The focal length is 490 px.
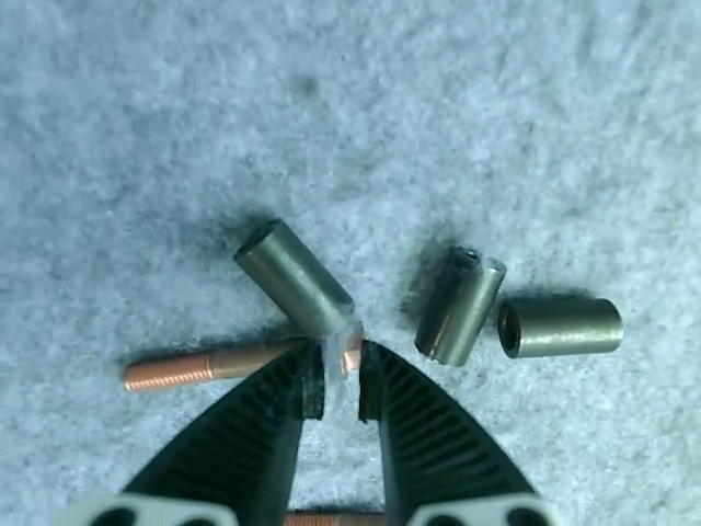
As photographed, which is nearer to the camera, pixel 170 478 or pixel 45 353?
pixel 170 478

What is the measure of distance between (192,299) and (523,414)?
123 mm

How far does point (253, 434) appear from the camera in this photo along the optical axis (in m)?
0.10

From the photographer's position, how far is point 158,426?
6.44 inches

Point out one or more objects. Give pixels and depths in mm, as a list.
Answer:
- carpet [493,122]: 143 mm
- bolt [209,365]: 151 mm

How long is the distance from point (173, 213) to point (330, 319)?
2.11 inches

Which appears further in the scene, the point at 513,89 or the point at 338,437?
the point at 338,437

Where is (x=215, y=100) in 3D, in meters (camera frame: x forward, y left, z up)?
(0.131, 0.039, 0.043)

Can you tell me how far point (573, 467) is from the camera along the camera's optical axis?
0.19 meters

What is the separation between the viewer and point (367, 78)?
0.440 ft

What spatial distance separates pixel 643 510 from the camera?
208 mm

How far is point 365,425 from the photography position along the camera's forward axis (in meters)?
0.17

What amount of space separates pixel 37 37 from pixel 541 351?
163 mm

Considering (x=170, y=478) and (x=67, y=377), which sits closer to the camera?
(x=170, y=478)

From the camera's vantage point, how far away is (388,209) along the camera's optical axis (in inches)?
5.83

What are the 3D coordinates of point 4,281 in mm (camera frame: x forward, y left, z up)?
(140, 102, -5)

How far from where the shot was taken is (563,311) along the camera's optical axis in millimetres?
156

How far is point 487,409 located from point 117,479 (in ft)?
0.43
